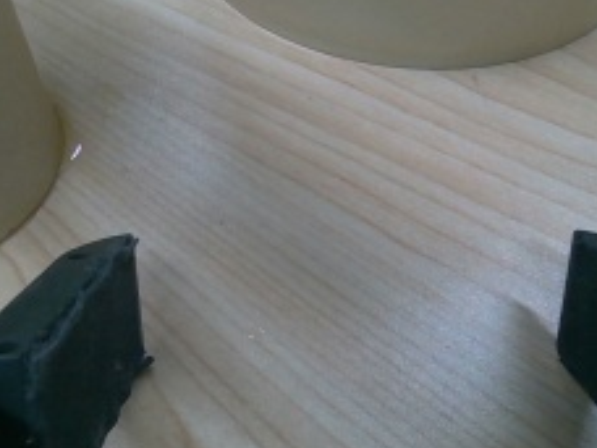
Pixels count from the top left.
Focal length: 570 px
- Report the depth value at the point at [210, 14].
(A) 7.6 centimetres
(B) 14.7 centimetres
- B
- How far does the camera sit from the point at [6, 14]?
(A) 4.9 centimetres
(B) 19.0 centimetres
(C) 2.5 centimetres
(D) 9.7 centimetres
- D
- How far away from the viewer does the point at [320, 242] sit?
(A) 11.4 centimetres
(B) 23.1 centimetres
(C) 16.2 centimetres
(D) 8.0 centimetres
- A
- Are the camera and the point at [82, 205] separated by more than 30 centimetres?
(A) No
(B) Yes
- A
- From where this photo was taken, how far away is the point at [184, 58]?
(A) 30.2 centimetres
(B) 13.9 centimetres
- B
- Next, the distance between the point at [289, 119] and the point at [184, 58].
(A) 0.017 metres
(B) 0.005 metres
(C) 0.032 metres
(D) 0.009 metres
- C
